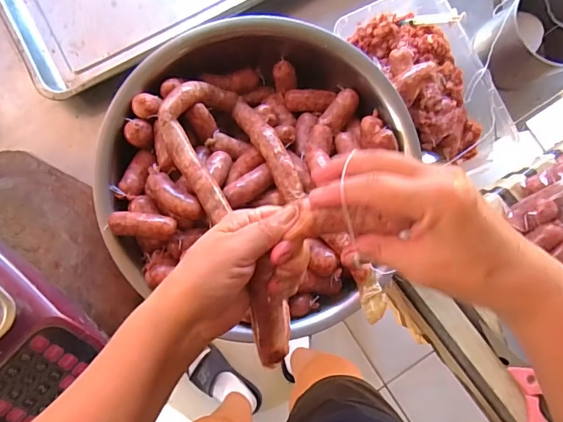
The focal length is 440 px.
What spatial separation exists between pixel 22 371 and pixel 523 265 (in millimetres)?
453

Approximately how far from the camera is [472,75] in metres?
0.59

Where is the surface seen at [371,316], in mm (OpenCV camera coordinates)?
(97, 114, 483)

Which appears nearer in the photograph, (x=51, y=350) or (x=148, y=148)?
(x=51, y=350)

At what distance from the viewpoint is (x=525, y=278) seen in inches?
10.49

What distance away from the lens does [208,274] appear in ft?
0.96

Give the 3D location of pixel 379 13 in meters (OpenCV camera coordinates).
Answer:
(0.134, -0.270, 0.595)

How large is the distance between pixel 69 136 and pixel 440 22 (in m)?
0.54

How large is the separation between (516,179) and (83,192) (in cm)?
55.3

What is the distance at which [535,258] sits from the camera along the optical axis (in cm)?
27.4

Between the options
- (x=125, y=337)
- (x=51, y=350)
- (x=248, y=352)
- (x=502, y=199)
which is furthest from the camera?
(x=248, y=352)

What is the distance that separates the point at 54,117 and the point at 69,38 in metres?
0.12

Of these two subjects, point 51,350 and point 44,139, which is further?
point 44,139

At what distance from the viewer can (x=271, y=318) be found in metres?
0.34

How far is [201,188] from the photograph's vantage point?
0.48m

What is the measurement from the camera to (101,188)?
0.49m

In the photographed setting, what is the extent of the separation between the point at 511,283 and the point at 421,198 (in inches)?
2.85

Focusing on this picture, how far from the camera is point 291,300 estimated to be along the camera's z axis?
19.51 inches

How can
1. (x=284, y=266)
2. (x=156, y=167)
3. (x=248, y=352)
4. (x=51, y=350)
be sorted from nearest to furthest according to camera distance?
(x=284, y=266), (x=51, y=350), (x=156, y=167), (x=248, y=352)

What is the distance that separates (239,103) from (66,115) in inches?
10.32

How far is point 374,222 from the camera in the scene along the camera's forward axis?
0.29 m

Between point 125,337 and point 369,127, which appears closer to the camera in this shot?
point 125,337

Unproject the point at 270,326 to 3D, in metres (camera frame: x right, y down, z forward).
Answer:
(-0.009, 0.091, 0.349)
